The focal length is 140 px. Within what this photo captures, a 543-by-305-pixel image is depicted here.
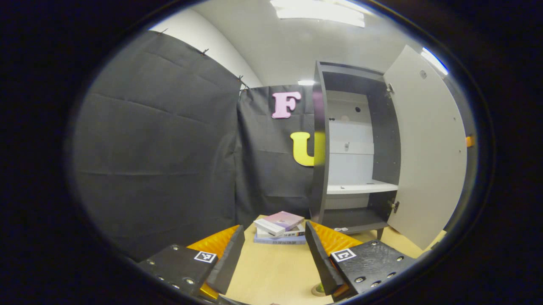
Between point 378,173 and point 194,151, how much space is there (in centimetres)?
113.3

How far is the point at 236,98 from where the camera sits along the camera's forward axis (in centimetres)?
128.6

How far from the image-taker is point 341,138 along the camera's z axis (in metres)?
0.719

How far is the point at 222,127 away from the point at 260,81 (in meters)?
2.696

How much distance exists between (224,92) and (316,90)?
2.869ft

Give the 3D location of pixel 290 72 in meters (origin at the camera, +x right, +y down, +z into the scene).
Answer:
(0.452, -2.175, 2.639)

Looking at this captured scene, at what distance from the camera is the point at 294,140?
1136mm

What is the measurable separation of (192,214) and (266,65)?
3.200 metres

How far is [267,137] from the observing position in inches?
46.71

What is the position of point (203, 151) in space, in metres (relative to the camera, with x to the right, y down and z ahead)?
(-0.469, -0.022, 0.860)

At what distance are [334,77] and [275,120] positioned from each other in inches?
29.95

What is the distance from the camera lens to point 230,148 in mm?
1102

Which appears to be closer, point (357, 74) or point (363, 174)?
point (357, 74)

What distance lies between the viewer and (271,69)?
2563 millimetres

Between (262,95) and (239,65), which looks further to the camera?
(239,65)

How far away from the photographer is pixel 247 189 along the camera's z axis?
1096 millimetres

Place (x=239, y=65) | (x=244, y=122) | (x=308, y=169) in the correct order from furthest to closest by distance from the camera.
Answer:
1. (x=239, y=65)
2. (x=244, y=122)
3. (x=308, y=169)

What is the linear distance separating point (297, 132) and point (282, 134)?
0.136 m

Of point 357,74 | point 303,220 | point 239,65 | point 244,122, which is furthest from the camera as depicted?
point 239,65

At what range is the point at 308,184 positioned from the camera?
101.0 cm

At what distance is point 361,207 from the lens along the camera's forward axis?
2.072ft

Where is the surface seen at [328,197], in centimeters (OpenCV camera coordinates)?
(31.8, 27.6, 67.5)

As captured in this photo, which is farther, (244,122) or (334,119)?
(244,122)
